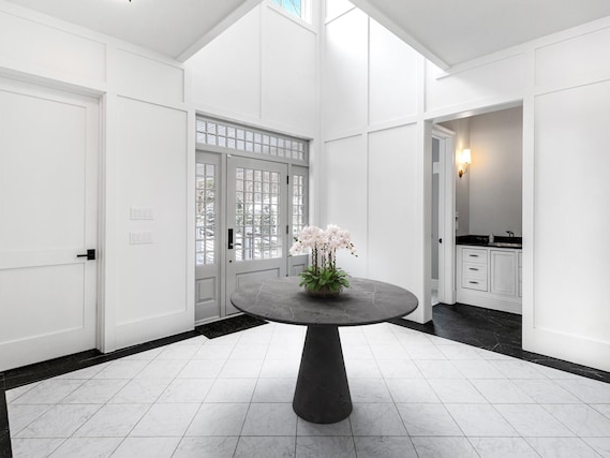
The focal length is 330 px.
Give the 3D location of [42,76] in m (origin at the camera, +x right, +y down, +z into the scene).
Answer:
(-2.13, -1.23, 2.65)

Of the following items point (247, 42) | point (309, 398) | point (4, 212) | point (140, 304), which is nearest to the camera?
point (309, 398)

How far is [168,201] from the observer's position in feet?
11.2

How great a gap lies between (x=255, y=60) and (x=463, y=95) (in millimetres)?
2519

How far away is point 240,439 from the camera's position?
73.0 inches

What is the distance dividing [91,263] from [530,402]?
3.72m

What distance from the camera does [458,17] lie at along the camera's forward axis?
2653mm

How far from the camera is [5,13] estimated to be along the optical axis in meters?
2.49

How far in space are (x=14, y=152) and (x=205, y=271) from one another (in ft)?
6.70

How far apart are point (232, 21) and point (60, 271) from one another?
262 cm

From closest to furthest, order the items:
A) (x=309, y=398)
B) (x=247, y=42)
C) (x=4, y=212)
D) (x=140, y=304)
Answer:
(x=309, y=398)
(x=4, y=212)
(x=140, y=304)
(x=247, y=42)

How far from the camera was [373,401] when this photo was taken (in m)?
2.24

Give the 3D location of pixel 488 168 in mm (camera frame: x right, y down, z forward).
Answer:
(2833, -926, 5075)

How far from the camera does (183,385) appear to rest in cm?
245

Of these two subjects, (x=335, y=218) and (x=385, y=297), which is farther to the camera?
(x=335, y=218)

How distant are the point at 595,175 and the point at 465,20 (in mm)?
1674

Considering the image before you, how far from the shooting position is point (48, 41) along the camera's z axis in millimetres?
2682

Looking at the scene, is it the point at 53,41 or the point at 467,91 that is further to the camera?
the point at 467,91

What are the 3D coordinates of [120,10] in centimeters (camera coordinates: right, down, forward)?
(-146, -173, 260)

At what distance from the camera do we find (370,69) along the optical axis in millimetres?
4295

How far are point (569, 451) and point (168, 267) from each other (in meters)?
3.40

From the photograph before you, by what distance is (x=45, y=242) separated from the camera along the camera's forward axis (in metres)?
2.80
